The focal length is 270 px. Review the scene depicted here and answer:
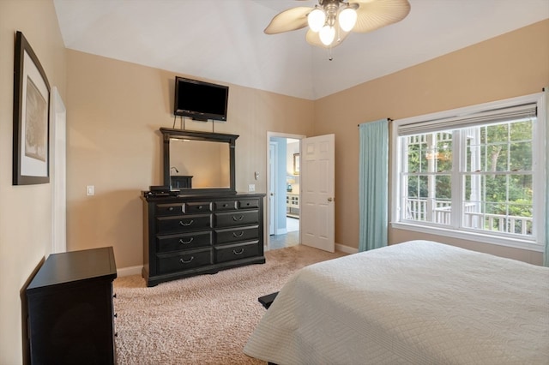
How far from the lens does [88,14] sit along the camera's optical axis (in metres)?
2.91

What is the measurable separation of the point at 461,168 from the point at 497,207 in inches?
22.7

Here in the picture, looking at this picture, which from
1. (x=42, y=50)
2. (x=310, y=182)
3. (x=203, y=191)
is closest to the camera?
(x=42, y=50)

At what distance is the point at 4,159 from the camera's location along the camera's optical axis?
1081 millimetres

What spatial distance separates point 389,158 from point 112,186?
3.81m

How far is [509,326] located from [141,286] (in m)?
3.31

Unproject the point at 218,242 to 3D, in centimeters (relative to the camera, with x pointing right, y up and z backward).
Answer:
(-75, -80, -358)

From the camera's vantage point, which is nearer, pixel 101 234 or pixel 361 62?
pixel 101 234

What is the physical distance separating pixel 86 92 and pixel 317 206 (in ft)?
12.2

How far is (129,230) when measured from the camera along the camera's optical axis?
138 inches

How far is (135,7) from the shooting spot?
9.90ft

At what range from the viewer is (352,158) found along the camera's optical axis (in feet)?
14.8

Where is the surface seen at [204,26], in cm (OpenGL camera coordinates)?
(-91, 202, -348)

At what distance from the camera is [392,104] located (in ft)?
12.8

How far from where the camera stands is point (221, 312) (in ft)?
8.39

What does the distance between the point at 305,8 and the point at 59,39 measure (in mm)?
2510

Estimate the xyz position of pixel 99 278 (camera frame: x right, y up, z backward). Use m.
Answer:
(-0.93, -0.51, -1.43)

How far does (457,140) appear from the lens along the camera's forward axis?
132 inches

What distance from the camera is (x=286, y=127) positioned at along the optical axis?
16.1ft

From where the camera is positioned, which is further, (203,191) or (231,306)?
(203,191)

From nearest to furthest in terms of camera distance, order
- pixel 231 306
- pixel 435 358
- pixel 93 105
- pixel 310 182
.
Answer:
pixel 435 358, pixel 231 306, pixel 93 105, pixel 310 182

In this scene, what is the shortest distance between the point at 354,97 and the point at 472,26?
5.68 ft
